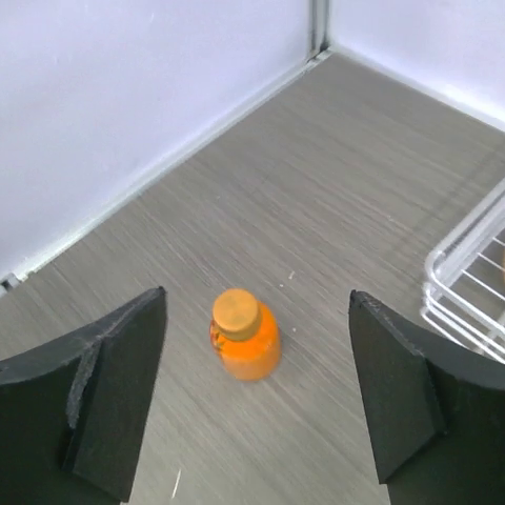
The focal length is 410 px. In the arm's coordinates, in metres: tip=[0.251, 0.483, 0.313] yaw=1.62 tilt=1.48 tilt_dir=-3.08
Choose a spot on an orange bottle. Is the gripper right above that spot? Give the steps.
Orange bottle: at (243, 328)
Going straight down, the gripper lands at: (289, 447)
Error right in the picture ≈ -0.029 m
Error up in the picture ≈ 0.067 m
Picture right, in the arm's axes = (cos(yaw), sin(yaw)) = (cos(1.62), sin(1.62)) = (-0.049, 0.999)
Picture up, in the arm's axes = (-sin(yaw), cos(yaw)) = (-0.999, -0.049)
Move = error right × picture right + error up × picture up = -0.029 × (-0.049, 0.999) + 0.067 × (-0.999, -0.049) = (-0.066, -0.032) m
New position = tip + move = (0.251, 0.483) + (-0.066, -0.032) = (0.185, 0.451) m
Length of the move = √((-0.066)² + (-0.032)²) = 0.073 m
Lined up (within 0.02 m)? 0.073 ≥ 0.02, so no
